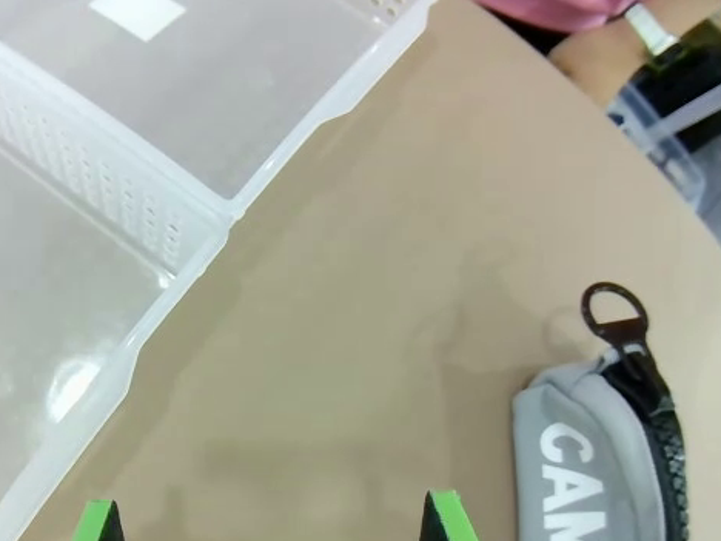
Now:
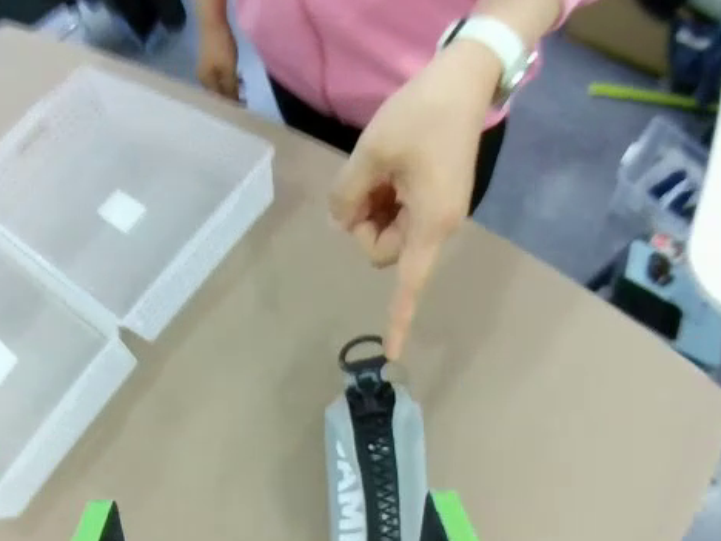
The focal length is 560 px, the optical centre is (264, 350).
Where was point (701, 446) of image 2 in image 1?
out of view
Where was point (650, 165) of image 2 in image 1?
hidden
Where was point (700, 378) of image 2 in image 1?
out of view
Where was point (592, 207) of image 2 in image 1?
hidden
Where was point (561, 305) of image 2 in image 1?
[711, 266]
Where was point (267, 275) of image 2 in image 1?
[405, 154]
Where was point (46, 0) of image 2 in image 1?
out of view
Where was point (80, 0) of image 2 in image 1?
out of view
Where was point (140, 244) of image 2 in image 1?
[177, 67]
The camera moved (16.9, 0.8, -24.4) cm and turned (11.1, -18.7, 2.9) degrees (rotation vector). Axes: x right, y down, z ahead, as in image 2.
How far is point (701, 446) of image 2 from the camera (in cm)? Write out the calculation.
Same point in image 1: out of view, so can't triangulate
Estimated depth ≈ 39.1 cm
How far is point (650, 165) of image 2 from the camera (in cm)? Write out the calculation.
Same point in image 1: hidden, so can't triangulate
Estimated depth ≈ 137.4 cm
